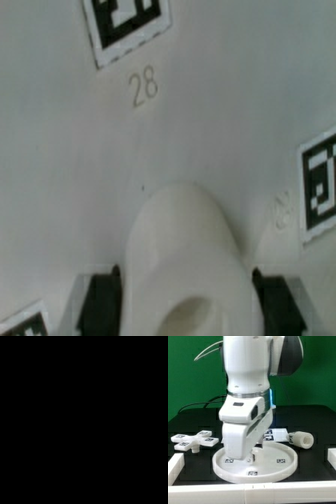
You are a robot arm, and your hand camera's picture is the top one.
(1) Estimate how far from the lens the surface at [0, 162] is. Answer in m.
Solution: That's 0.08 metres.
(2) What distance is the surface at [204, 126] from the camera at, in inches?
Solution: 3 inches from the camera.
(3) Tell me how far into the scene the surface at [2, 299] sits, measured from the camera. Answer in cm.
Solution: About 9 centimetres from the camera.
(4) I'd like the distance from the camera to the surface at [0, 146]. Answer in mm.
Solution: Approximately 78 millimetres.
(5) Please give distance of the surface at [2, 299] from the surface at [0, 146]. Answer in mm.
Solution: I'd say 34 millimetres.
